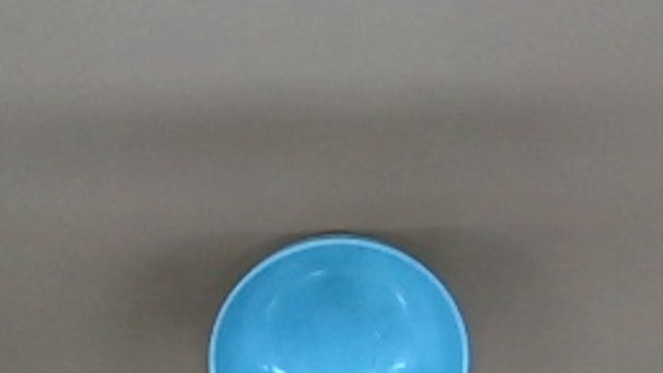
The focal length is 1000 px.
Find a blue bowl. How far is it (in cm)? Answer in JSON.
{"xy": [340, 343], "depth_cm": 56.0}
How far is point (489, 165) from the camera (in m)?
0.55
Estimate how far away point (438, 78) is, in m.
0.54
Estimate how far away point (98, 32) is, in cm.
52.8
